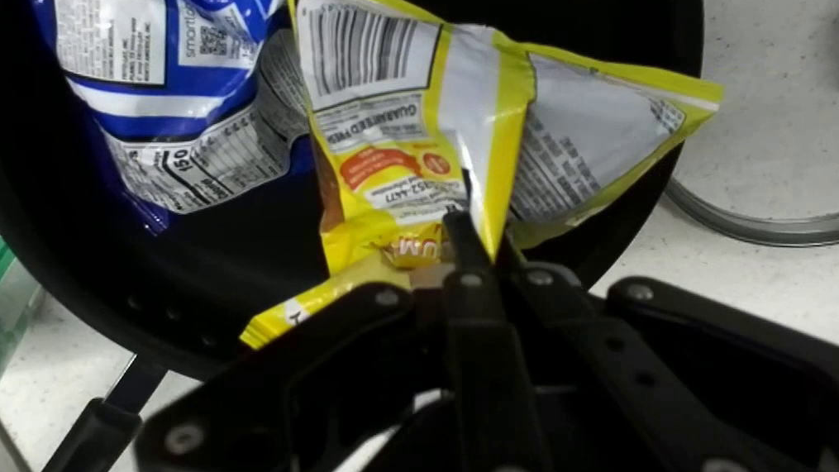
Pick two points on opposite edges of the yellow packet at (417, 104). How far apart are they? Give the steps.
Actual size ≈ 6.0 cm
Edge pixels: (310, 120), (533, 88)
Size in pixels = √((533 − 310)² + (120 − 88)²) = 225 px
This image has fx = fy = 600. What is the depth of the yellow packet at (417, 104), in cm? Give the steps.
Distance = focal length × actual size / size in pixels = 600 × 6.0 / 225 = 16.0 cm
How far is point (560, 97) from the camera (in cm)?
14.9
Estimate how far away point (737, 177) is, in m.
0.33
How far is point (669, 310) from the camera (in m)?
0.11
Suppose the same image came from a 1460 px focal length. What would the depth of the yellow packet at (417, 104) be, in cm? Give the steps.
Distance = focal length × actual size / size in pixels = 1460 × 6.0 / 225 = 38.9 cm
